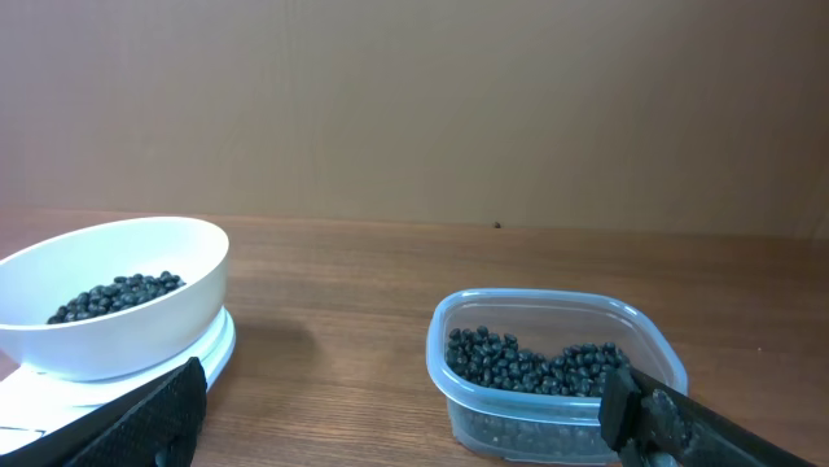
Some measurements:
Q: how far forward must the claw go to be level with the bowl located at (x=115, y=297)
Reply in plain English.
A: 21.9 centimeters in the pointing direction.
